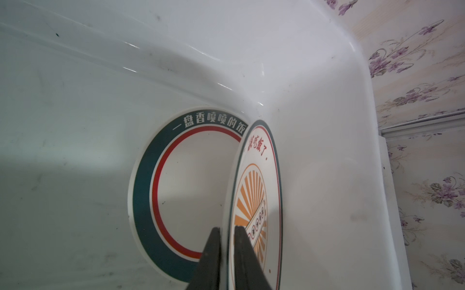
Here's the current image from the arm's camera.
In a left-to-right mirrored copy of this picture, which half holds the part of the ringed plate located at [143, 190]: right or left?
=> right
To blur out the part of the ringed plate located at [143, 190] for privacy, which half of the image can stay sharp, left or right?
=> right
